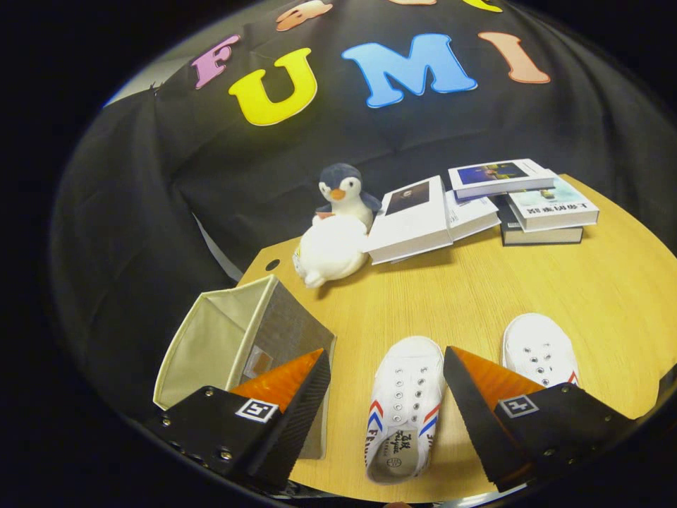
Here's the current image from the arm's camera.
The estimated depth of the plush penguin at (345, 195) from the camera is 50 cm.
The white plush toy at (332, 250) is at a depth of 44 cm.
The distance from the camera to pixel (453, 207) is 43 cm.
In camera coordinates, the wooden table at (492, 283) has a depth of 29 cm.
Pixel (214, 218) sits 89 cm from the camera.
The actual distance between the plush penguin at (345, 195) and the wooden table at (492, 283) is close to 36 cm.
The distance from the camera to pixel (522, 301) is 24 cm.
